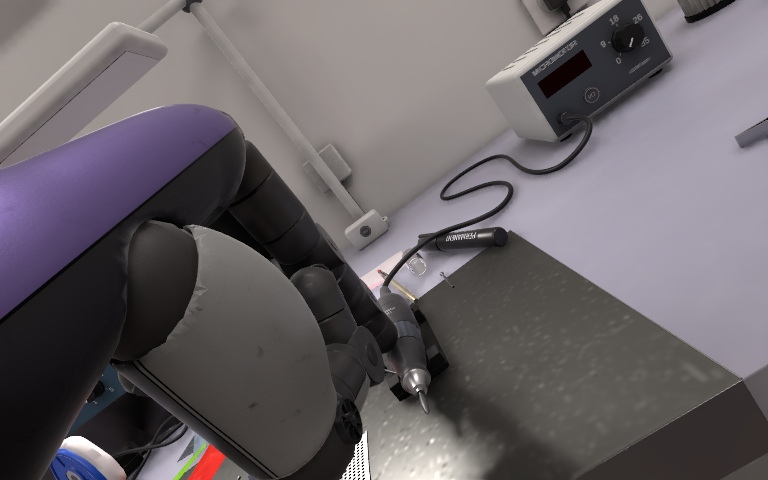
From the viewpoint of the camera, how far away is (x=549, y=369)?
221 millimetres

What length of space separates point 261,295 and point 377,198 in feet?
2.169

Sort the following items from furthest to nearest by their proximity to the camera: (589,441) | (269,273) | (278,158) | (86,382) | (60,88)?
(278,158) > (60,88) > (589,441) > (269,273) > (86,382)

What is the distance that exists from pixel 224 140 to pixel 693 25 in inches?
24.75

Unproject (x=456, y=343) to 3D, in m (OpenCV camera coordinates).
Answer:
(0.047, 0.067, 0.298)

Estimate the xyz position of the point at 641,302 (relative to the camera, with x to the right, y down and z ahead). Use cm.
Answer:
(12.4, 3.0, 22.0)

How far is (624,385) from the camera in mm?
185

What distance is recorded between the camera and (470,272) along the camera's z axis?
14.85 inches

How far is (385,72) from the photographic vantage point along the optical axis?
2.408 feet

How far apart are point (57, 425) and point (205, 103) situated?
2.424 feet

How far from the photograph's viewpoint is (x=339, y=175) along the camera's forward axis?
755 millimetres

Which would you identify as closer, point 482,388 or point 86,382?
point 86,382

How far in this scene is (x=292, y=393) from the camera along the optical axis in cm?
13.9

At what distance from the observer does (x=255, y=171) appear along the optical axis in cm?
21.2

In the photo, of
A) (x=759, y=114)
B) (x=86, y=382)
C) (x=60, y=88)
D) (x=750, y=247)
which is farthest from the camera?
(x=60, y=88)

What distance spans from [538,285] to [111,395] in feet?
1.689

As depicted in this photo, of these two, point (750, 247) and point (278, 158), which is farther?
point (278, 158)

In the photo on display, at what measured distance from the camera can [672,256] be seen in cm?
23.3

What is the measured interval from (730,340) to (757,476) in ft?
1.562

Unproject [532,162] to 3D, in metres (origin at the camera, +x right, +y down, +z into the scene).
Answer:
(0.169, -0.088, 0.522)

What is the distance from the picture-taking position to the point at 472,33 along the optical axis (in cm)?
72.1

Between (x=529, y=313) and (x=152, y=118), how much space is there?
219 mm
